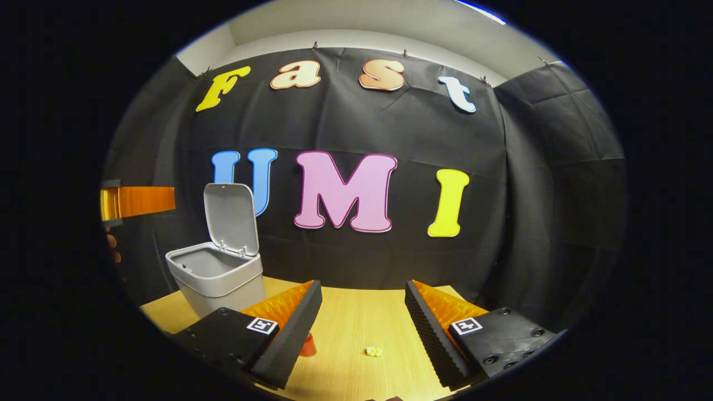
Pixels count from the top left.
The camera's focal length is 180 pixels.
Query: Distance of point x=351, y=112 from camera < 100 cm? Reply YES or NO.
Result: YES
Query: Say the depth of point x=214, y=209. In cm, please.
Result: 37.2
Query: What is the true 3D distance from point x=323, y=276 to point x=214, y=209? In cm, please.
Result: 52.2
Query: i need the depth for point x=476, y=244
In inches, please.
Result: 27.2
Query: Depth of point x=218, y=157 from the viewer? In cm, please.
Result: 55.7
